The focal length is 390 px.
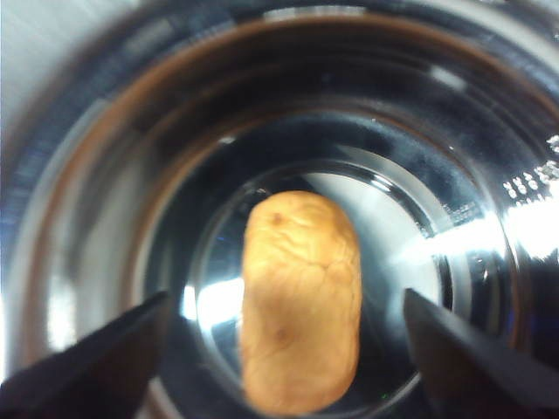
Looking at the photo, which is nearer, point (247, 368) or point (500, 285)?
point (247, 368)

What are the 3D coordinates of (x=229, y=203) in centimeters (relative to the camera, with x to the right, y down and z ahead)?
(-3.0, -0.2, 20.7)

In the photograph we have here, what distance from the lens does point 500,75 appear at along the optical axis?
5.73 inches

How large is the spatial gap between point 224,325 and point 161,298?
87 mm

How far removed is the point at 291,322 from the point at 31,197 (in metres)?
0.099

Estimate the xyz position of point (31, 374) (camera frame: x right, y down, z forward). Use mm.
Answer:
(-50, 32, 77)

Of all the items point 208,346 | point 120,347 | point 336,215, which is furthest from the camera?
point 208,346

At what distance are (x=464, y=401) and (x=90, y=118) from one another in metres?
0.143

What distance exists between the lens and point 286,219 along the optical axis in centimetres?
16.0

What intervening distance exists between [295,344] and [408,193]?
10.0 cm

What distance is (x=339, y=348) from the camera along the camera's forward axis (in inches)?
5.65

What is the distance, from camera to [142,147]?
0.532ft

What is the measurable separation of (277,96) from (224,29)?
0.042 metres

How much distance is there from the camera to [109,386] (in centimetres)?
8.9

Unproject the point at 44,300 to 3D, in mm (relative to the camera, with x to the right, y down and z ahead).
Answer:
(-85, 32, 139)

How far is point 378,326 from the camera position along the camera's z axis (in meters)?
0.200

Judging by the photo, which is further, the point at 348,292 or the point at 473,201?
the point at 473,201

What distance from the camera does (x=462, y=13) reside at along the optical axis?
0.459ft

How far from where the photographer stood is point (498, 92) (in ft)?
0.487

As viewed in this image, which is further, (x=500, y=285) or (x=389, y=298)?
(x=389, y=298)

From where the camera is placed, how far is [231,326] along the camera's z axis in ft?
0.649

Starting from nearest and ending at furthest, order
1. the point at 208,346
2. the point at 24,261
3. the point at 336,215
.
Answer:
the point at 24,261 < the point at 336,215 < the point at 208,346

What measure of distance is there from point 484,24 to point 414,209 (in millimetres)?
90
